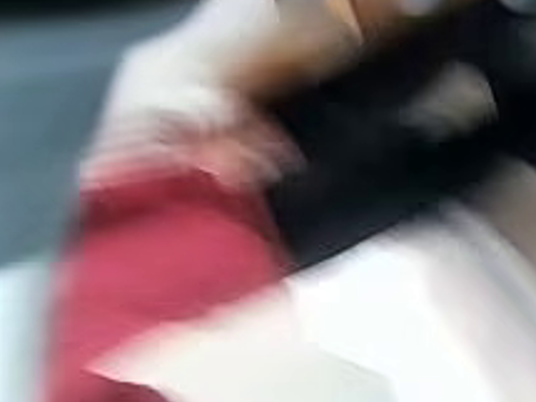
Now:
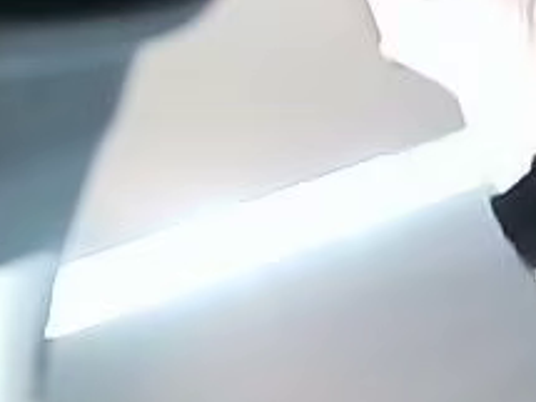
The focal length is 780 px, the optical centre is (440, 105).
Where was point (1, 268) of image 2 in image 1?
on the gripper
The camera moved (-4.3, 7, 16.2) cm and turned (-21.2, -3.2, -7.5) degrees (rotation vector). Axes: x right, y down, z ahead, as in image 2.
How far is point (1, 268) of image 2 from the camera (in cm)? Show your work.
Same point in image 1: it moves with the camera, so can't triangulate
Depth ≈ 7.6 cm
